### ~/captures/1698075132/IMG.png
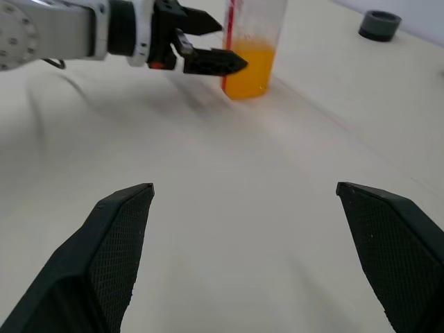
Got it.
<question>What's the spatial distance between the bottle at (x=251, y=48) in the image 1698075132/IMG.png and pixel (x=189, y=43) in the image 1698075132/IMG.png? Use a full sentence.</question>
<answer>The Euclidean distance from the bottle at (x=251, y=48) in the image 1698075132/IMG.png to pixel (x=189, y=43) in the image 1698075132/IMG.png measures 7.9 cm.</answer>
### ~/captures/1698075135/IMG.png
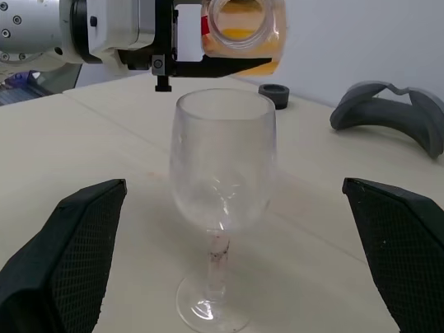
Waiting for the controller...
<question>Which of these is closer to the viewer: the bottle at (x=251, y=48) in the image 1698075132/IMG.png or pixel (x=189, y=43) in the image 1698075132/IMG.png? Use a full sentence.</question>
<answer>Between the bottle at (x=251, y=48) in the image 1698075132/IMG.png and pixel (x=189, y=43) in the image 1698075132/IMG.png, the lens is nearest to pixel (x=189, y=43) in the image 1698075132/IMG.png.</answer>
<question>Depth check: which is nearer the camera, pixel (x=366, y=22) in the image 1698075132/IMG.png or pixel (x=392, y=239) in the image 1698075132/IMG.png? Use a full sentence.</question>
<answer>In the depth comparison of pixel (x=366, y=22) in the image 1698075132/IMG.png and pixel (x=392, y=239) in the image 1698075132/IMG.png, the closer one is pixel (x=392, y=239) in the image 1698075132/IMG.png.</answer>
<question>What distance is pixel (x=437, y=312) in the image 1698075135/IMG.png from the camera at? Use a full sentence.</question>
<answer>The estimated depth of pixel (x=437, y=312) in the image 1698075135/IMG.png from the camera is 6.7 cm.</answer>
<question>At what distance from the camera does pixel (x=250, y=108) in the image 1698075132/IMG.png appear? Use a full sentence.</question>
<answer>Pixel (x=250, y=108) in the image 1698075132/IMG.png sits 32.7 cm from the camera.</answer>
